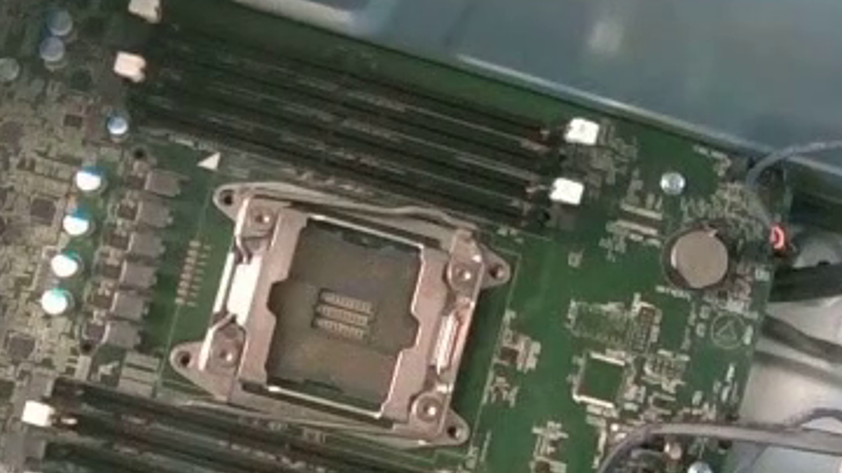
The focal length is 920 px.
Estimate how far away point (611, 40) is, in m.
0.269
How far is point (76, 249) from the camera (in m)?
0.309
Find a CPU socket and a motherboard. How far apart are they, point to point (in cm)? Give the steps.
CPU socket: pixel (344, 303), depth ≈ 31.3 cm
Motherboard: pixel (277, 321), depth ≈ 31.0 cm
Difference across the image ≈ 2.4 cm
Depth difference = 31.3 - 31.0 = 0.3 cm
Total distance = √(difference across the image² + depth difference²) = √(2.4² + 0.3²) = 2.4 cm
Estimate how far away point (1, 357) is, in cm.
30.8
